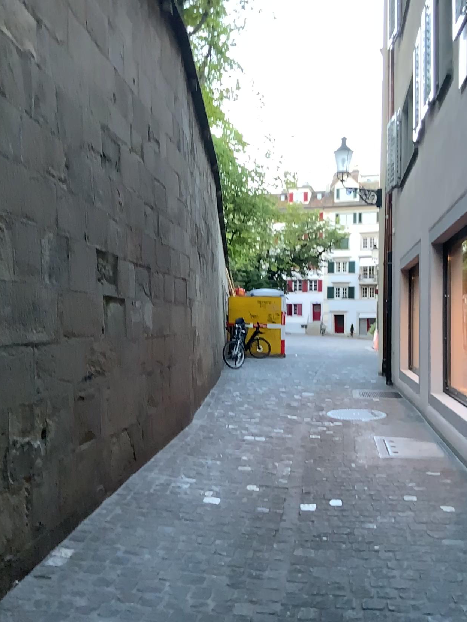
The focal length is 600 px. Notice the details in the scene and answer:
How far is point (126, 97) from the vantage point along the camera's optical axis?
4848 millimetres

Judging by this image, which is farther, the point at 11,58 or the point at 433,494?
the point at 433,494

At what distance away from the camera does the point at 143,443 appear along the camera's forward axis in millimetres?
4996

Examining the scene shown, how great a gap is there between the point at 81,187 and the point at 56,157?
1.26 ft

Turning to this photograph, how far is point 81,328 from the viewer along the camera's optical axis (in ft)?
11.9

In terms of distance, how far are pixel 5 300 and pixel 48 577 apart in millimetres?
1320

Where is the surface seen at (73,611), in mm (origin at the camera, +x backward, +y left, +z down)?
(-2539, 676, 1271)

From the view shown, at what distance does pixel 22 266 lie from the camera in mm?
2873

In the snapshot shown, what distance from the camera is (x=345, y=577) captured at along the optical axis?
9.37 ft

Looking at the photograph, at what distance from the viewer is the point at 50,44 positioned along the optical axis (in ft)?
10.9

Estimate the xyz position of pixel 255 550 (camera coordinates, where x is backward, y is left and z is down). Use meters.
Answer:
(-3.19, -0.12, 1.27)

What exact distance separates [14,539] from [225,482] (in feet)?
6.28

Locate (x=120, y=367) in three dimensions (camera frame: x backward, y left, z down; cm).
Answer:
(-440, 83, 42)

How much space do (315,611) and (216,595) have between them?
445mm

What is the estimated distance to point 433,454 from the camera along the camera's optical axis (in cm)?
498

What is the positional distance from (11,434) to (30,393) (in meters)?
0.26

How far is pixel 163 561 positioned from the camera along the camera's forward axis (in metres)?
3.03

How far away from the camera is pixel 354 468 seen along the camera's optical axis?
4669 mm

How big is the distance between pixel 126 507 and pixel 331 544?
1.31m
